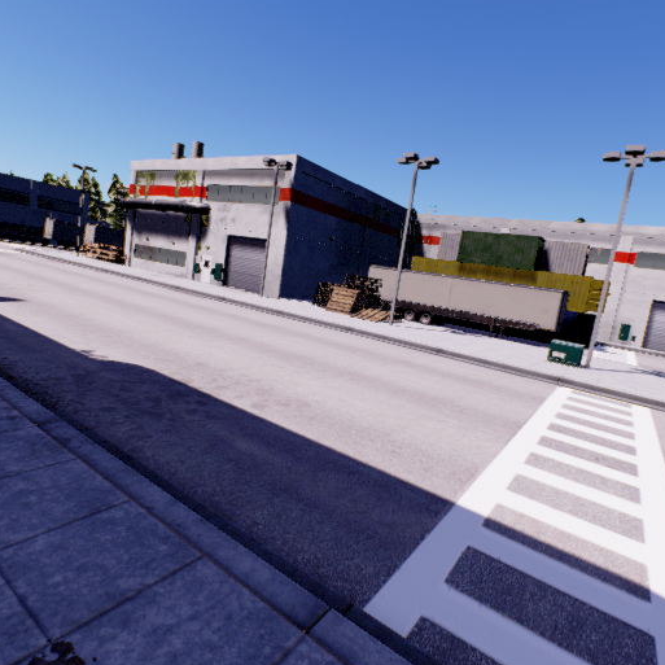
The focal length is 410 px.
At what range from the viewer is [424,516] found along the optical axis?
559cm

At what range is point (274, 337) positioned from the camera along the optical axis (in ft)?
56.0

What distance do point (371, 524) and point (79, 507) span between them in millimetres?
3272

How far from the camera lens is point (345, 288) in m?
28.6

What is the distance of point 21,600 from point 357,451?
16.1ft

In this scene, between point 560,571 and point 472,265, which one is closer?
point 560,571

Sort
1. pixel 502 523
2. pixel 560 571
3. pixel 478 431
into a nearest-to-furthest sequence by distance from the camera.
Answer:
pixel 560 571, pixel 502 523, pixel 478 431

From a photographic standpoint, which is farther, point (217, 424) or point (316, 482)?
point (217, 424)

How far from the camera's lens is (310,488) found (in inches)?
233

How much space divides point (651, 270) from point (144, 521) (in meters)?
45.1

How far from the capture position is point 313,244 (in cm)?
3521

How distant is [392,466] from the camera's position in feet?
22.8

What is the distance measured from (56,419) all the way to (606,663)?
7245 millimetres

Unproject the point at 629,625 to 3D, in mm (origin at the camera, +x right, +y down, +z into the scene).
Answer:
(3002, 2953, 4123)

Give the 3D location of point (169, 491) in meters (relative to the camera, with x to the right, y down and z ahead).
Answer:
(-2.01, 1.97, 5.26)

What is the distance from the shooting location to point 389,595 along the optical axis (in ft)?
13.5

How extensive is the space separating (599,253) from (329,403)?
131 feet

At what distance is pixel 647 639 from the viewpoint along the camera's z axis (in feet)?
13.0

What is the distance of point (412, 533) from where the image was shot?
5.18 metres

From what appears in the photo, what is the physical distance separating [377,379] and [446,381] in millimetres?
2592

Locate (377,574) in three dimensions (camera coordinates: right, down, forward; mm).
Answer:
(485, 2543, 4390)

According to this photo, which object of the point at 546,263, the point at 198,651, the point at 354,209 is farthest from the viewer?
the point at 354,209
